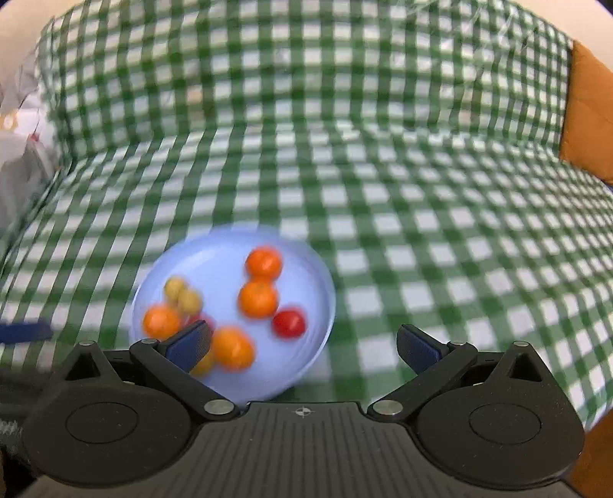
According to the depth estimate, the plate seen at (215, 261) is 31 centimetres from the camera.
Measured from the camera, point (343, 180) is 42 centimetres away.
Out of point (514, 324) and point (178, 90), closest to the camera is point (514, 324).
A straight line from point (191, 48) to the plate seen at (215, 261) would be 45 centimetres long.
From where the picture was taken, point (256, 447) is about 4 centimetres away.
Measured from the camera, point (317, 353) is 22 centimetres away.
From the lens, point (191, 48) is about 42 centimetres away.
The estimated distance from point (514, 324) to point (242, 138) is 53 centimetres.
